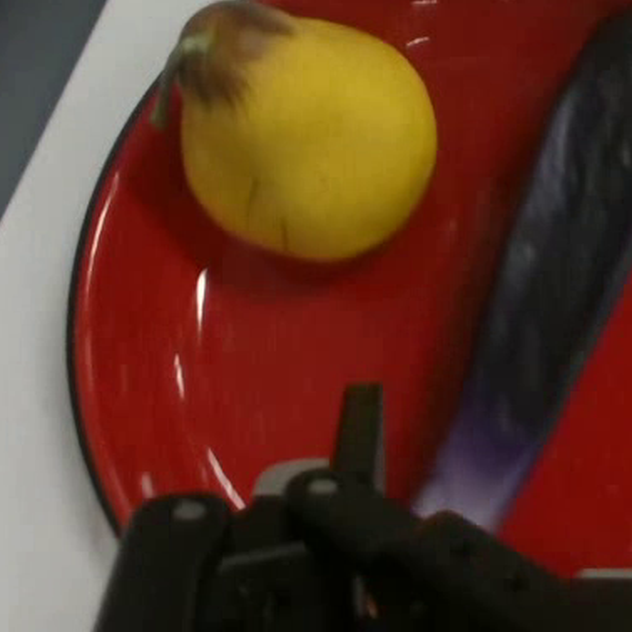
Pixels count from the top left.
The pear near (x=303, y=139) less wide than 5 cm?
no
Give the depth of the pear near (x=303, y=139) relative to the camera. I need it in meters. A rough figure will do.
0.28
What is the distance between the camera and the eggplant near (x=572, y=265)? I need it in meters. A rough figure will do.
0.30
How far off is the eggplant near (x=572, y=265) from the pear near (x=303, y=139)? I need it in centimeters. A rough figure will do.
9
